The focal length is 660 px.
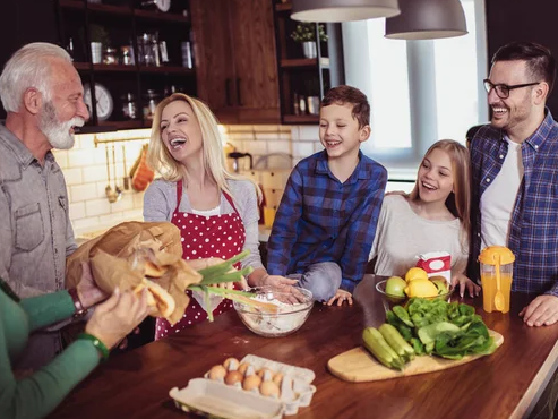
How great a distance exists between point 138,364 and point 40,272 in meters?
0.51

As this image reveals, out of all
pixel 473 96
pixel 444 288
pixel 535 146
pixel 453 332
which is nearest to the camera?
pixel 453 332

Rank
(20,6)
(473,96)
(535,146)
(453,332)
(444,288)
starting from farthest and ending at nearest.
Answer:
1. (473,96)
2. (20,6)
3. (535,146)
4. (444,288)
5. (453,332)

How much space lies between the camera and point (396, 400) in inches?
61.1

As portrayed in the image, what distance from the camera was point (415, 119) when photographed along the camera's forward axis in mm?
4528

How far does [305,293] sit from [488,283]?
0.58 meters

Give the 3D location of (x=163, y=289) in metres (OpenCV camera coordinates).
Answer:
(-0.28, 0.19, 1.62)

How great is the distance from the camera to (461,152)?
2.68 m

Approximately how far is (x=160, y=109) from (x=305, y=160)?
0.64m

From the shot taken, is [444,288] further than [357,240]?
No

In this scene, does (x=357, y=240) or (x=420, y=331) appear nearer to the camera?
(x=420, y=331)

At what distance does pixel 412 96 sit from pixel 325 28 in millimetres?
746

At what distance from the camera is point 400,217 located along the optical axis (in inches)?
110

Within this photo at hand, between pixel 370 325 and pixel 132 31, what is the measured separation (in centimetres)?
312

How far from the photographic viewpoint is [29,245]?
6.70 ft

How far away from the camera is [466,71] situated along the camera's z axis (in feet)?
14.1

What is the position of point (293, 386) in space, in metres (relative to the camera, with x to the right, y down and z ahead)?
(0.03, 0.41, 1.56)

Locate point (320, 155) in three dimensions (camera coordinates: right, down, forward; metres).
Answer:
(0.18, -0.23, 2.79)

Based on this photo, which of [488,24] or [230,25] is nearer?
[488,24]

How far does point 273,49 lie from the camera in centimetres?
457

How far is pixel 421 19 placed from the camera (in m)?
2.37

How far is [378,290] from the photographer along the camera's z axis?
2.12 meters

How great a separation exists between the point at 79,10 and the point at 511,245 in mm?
2954
